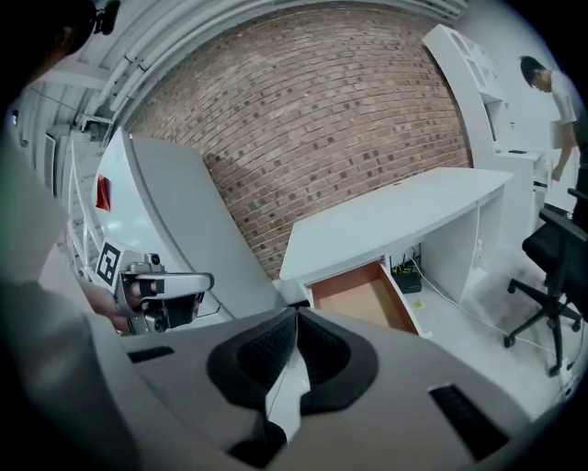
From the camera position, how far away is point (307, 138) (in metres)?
0.764

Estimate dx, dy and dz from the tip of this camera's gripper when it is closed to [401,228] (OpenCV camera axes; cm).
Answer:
(32.6, -8.4, 25.9)

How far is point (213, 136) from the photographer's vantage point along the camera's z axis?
75.2 cm

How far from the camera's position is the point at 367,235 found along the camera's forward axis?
0.429 metres

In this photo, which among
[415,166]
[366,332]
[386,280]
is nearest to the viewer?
[366,332]

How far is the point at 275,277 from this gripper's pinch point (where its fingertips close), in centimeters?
109.5

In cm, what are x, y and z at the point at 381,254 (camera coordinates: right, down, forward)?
(26.2, 4.8, 38.7)

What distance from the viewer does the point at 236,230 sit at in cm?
90.4

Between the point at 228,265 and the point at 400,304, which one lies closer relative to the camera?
the point at 400,304

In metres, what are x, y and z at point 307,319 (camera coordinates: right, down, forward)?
(0.008, 0.059, 0.092)

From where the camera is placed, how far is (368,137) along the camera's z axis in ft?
2.417

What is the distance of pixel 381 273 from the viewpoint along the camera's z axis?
47.7cm

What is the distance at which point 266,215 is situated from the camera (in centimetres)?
95.6

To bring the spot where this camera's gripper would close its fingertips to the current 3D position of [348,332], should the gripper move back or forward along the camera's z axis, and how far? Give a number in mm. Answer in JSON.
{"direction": "back", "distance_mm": 40}

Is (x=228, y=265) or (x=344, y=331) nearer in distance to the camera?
(x=344, y=331)

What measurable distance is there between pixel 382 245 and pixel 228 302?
26.01 inches

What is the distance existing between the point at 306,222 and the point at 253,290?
536 mm

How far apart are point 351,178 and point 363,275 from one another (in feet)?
2.130

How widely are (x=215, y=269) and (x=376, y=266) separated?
686mm

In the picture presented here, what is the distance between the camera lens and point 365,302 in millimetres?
481

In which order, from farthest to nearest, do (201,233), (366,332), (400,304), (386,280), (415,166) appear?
(415,166) → (201,233) → (386,280) → (400,304) → (366,332)

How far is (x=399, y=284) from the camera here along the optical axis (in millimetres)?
908

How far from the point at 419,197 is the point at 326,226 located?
0.449 m

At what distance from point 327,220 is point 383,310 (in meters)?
0.492

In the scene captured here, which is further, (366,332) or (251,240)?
(251,240)

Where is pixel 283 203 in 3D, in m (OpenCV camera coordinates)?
(-0.090, -0.236, 0.922)

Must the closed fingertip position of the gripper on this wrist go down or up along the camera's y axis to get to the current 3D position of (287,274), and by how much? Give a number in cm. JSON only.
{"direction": "down", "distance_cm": 5.8}
